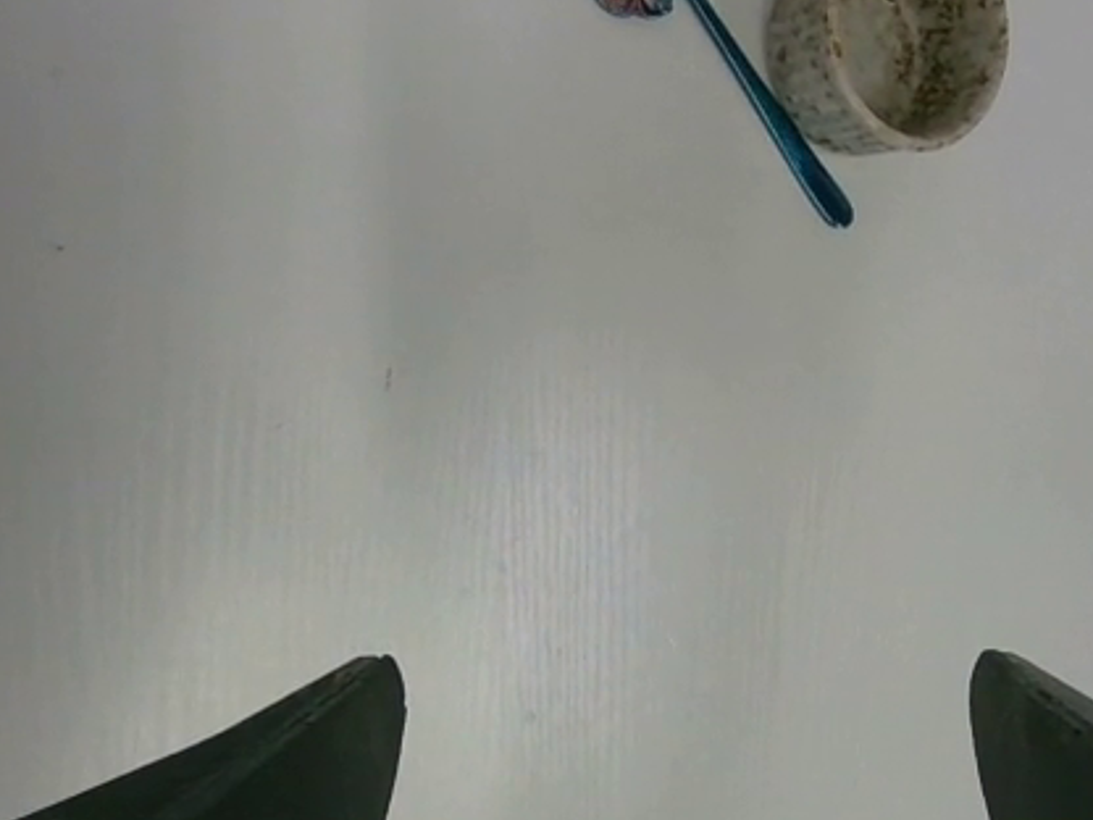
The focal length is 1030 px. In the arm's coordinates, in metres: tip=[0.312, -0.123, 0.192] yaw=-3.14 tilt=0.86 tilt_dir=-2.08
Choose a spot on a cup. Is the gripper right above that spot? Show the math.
Cup: pixel (886, 24)
Where the gripper would land: (395, 535)
Error right in the picture ~ 0.165 m
Error up in the picture ~ 0.162 m
Picture right, in the arm's axes = (cos(yaw), sin(yaw)) = (cos(-3.14), sin(-3.14)) = (-1.000, -0.002)
Picture up, in the arm's axes = (-sin(yaw), cos(yaw)) = (0.002, -1.000)
Move = error right * picture right + error up * picture up = 0.165 * (-1.000, -0.002) + 0.162 * (0.002, -1.000) = (-0.165, -0.162) m
Target = tip + move = (0.312, -0.123) + (-0.165, -0.162) = (0.147, -0.285) m
Length of the move = sqrt((-0.165)**2 + (-0.162)**2) = 0.231 m
Lined up (within 0.02 m)? 0.231 >= 0.02, so no
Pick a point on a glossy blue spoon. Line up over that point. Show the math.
Glossy blue spoon: pixel (810, 174)
Where the gripper would land: (395, 535)
Error right in the picture ~ 0.140 m
Error up in the picture ~ 0.113 m
Picture right, in the arm's axes = (cos(yaw), sin(yaw)) = (cos(-3.14), sin(-3.14)) = (-1.000, -0.002)
Picture up, in the arm's axes = (-sin(yaw), cos(yaw)) = (0.002, -1.000)
Move = error right * picture right + error up * picture up = 0.140 * (-1.000, -0.002) + 0.113 * (0.002, -1.000) = (-0.140, -0.113) m
Target = tip + move = (0.312, -0.123) + (-0.140, -0.113) = (0.172, -0.236) m
Length of the move = sqrt((-0.140)**2 + (-0.113)**2) = 0.180 m
Lined up before the move (within 0.02 m)? 0.180 >= 0.02, so no
